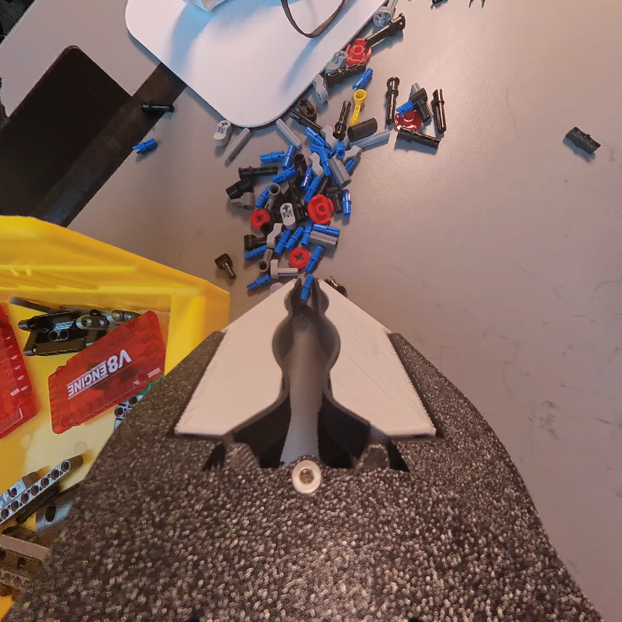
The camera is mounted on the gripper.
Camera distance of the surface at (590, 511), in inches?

4.8 inches

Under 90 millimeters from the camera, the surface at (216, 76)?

no

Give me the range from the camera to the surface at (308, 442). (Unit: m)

0.148 meters

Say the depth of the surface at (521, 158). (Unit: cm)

14.1 centimeters

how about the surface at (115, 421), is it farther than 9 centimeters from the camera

yes

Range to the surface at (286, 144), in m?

0.167 meters

